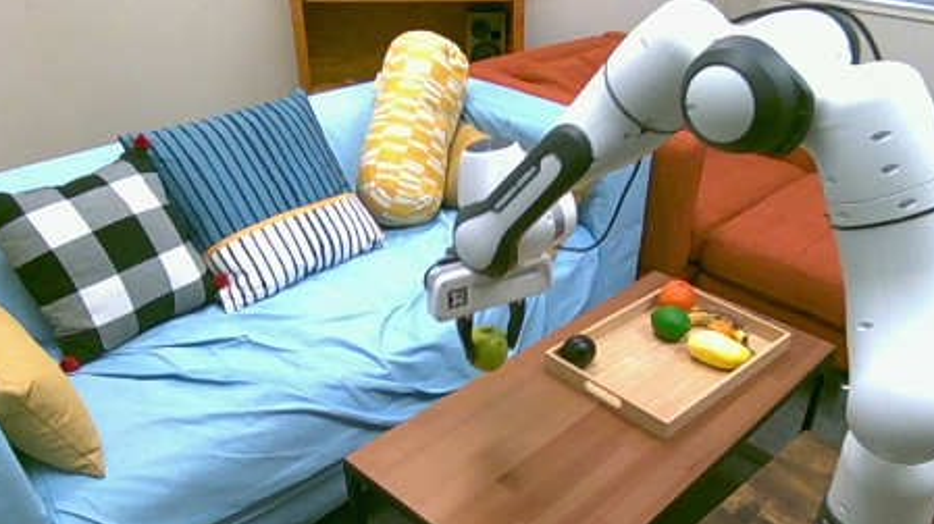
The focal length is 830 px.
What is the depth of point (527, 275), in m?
1.251
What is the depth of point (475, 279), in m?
1.205
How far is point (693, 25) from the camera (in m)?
0.815
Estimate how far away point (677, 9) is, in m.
0.825
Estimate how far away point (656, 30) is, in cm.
83.2
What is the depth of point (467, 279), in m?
1.197
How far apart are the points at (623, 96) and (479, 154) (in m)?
0.269
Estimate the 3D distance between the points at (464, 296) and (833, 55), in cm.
60.0
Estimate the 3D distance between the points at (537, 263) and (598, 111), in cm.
36.5
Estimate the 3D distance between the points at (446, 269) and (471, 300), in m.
0.064
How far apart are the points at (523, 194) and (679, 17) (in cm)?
25.6
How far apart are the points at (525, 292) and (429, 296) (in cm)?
15.4
